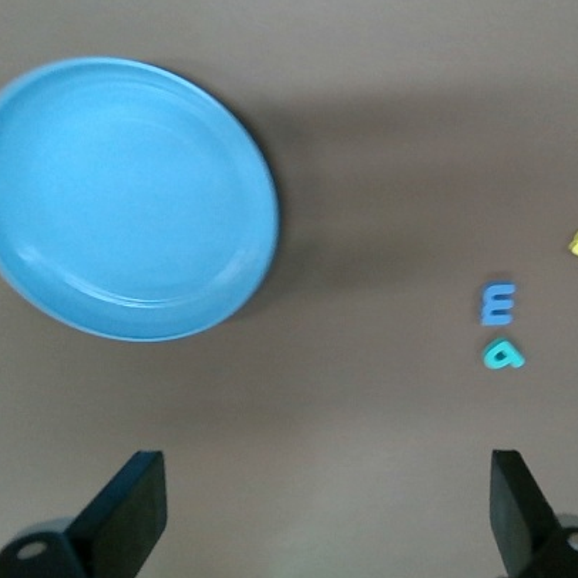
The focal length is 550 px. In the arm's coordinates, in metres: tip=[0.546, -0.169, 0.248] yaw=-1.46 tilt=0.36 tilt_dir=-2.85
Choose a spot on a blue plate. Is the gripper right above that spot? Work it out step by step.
Blue plate: pixel (121, 204)
Going straight down, the gripper lands at: (325, 190)
Error right in the image ≈ -0.141 m
Error up in the image ≈ -0.002 m
Image right, in the arm's axes = (cos(yaw), sin(yaw)) = (cos(-1.46), sin(-1.46)) = (0.111, -0.994)
Image up, in the arm's axes = (-sin(yaw), cos(yaw)) = (0.994, 0.111)
Move = error right × image right + error up × image up = -0.141 × (0.111, -0.994) + (-0.002) × (0.994, 0.111) = (-0.018, 0.140) m
Target = tip + move = (0.546, -0.169) + (-0.018, 0.140) = (0.528, -0.029) m
Distance to move = √((-0.018)² + 0.140²) = 0.141 m
Lined up (within 0.02 m)? 0.141 ≥ 0.02, so no
